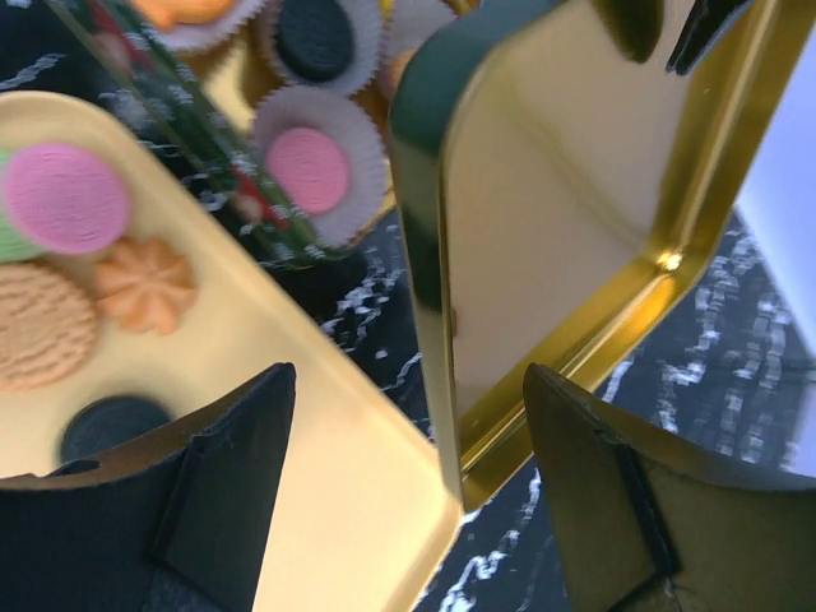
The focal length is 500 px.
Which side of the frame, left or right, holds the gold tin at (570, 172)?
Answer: right
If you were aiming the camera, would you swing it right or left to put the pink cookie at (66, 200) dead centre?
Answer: left
